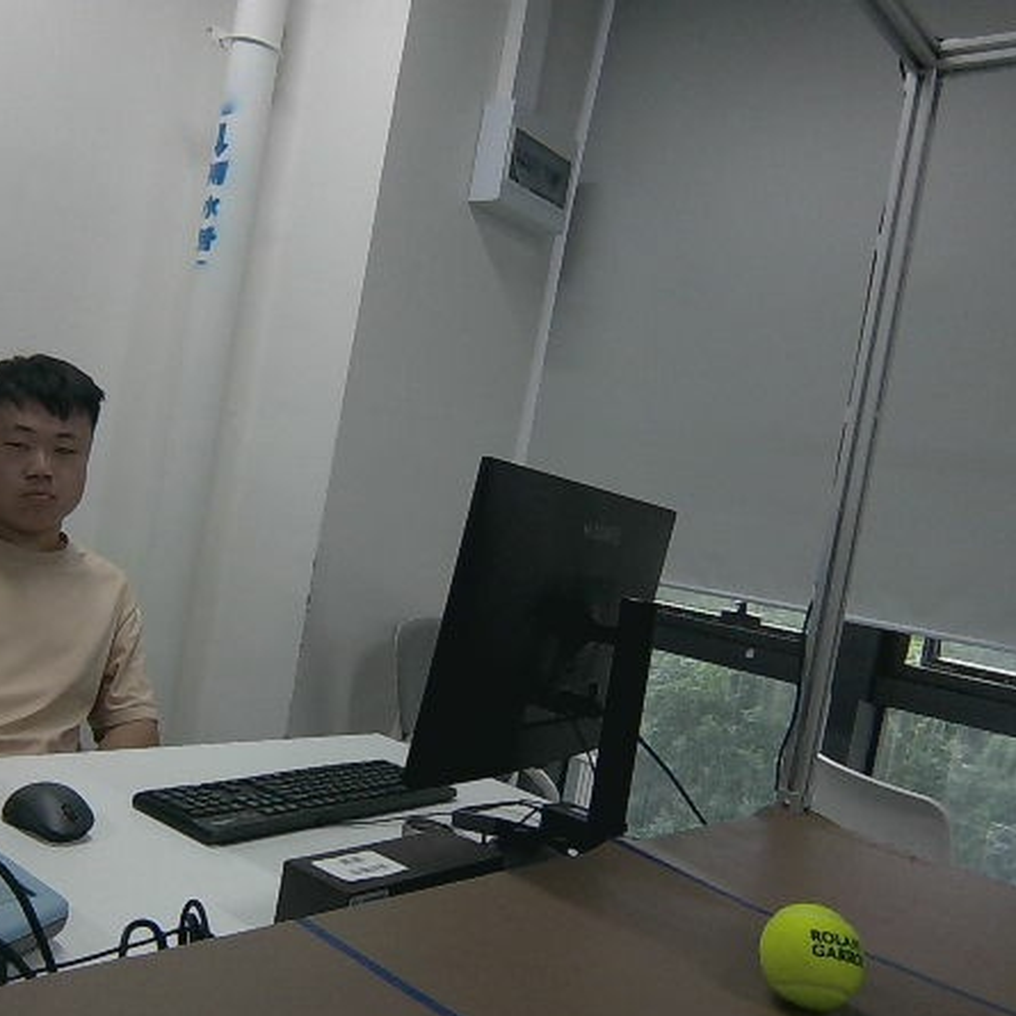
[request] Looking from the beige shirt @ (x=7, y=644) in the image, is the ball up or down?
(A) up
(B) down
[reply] B
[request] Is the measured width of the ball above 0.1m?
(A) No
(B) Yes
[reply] A
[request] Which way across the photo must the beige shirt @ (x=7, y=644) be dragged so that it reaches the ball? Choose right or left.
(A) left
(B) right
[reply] B
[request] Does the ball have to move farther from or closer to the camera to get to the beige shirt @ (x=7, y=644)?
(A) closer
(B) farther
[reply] B
